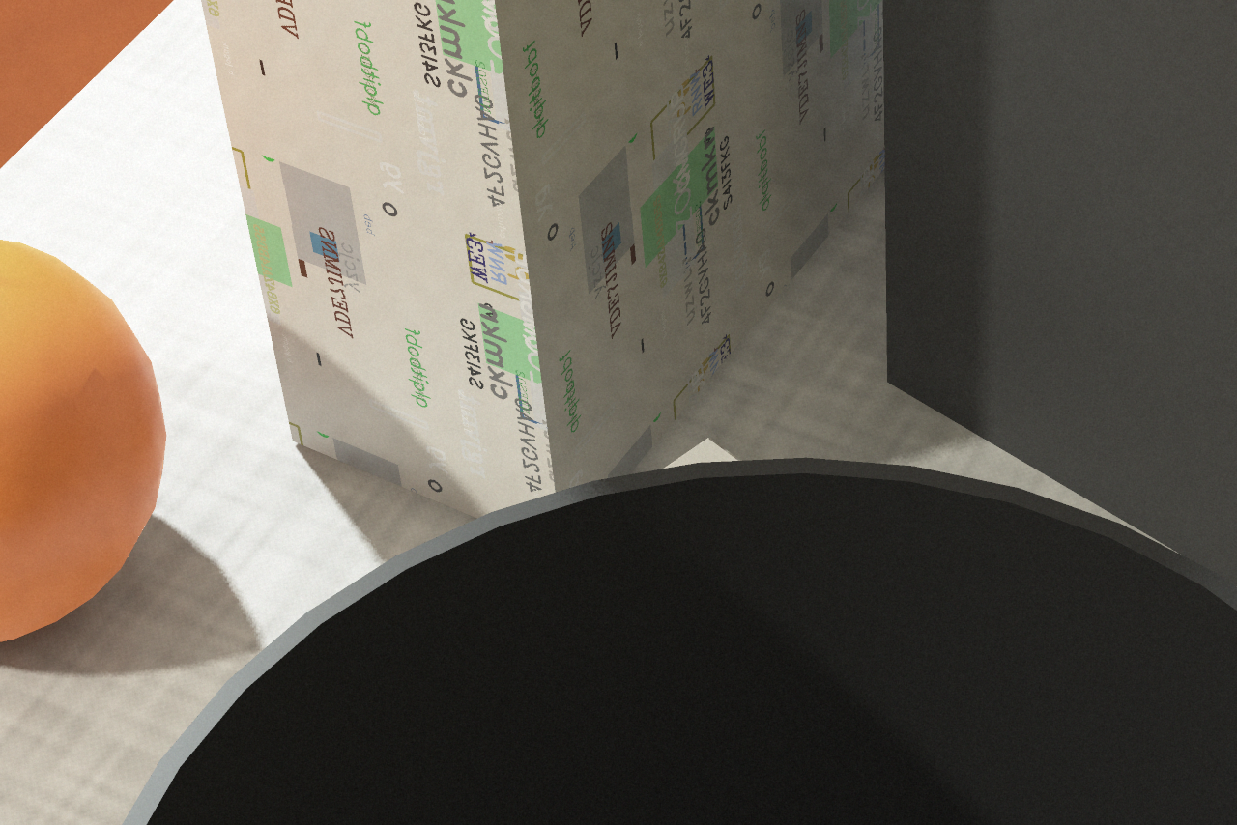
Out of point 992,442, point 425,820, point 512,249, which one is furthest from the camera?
point 992,442

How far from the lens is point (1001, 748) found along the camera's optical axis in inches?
17.38

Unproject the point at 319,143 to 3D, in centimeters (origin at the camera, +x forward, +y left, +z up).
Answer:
(49.6, 4.9, 4.4)

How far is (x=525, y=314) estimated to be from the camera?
495 mm

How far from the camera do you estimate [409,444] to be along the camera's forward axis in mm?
539

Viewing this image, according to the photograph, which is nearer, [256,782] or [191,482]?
[256,782]

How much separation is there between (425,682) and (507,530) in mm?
26

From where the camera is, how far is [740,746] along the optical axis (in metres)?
0.453

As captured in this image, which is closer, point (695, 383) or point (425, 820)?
point (425, 820)

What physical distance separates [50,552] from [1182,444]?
19.0 cm

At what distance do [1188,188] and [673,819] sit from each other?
127 millimetres

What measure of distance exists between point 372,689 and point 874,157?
8.64 inches

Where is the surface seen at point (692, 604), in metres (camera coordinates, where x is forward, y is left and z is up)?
(0.431, -0.011, -0.027)

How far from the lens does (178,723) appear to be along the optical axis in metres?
0.514

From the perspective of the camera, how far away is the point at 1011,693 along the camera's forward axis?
43.2cm

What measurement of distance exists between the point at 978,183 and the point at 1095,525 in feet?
0.387

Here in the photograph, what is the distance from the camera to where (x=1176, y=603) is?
1.311 ft

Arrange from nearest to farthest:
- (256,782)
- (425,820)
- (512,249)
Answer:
(256,782) → (425,820) → (512,249)

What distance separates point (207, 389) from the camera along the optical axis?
0.573 m

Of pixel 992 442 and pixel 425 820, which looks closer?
pixel 425 820

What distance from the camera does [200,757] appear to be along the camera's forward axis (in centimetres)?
38.8

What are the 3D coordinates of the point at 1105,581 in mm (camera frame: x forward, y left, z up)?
(407, -66, -23)

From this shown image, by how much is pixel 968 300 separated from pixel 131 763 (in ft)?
0.541
